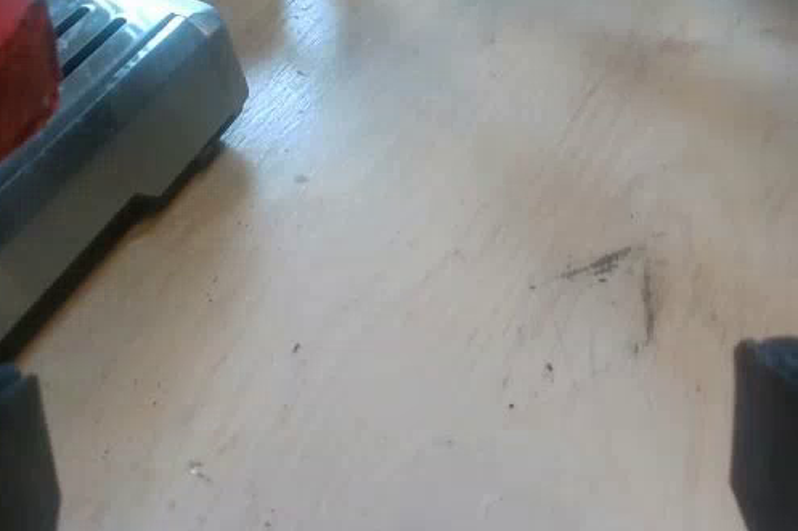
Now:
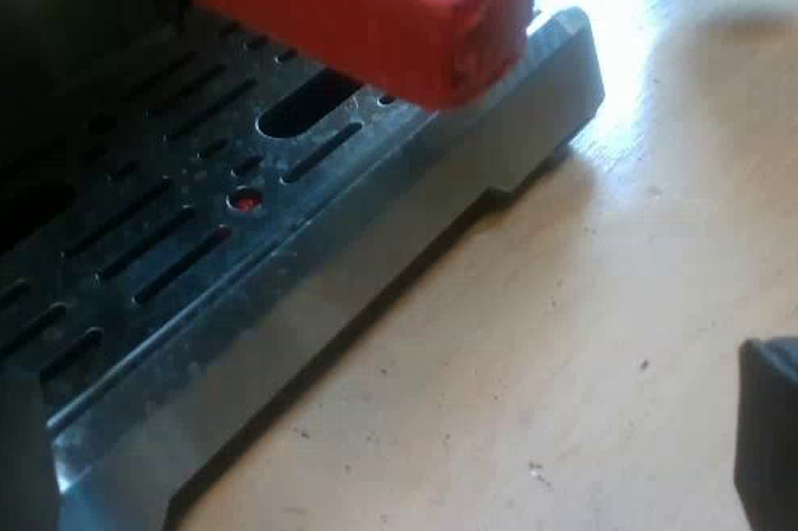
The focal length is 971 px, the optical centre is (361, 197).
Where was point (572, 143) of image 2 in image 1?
[222, 139]
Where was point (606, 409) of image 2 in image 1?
[261, 397]
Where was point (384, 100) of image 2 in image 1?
hidden
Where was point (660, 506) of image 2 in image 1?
[313, 480]
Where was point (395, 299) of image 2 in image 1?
[49, 317]
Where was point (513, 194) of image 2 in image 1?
[163, 198]
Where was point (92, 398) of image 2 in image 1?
out of view
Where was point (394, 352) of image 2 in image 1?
[49, 372]
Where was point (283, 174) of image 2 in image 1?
out of view
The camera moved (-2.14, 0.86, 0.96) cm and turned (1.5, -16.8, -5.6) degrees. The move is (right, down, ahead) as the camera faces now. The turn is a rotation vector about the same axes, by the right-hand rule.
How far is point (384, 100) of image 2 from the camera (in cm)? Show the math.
Same point in image 1: hidden, so can't triangulate
Depth by eye ≈ 32.8 cm
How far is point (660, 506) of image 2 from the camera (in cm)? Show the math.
Same point in image 1: (313, 480)
Lens distortion: small
Without the rotation = (313, 480) rotated by (-1.5, 16.8, 5.6) degrees = (573, 523)
Parallax in x = 573 - 660 = -87 px
Pixels from centre = 573 - 361 = 212 px
Depth = (focal length * move right - pixels from centre * move ahead) / parallax = (971 * (-2.14) - 212 * 0.96) / (-87) = (-2077.94 - 203.52) / (-87) = -2281.46 / (-87) = 26.2 cm
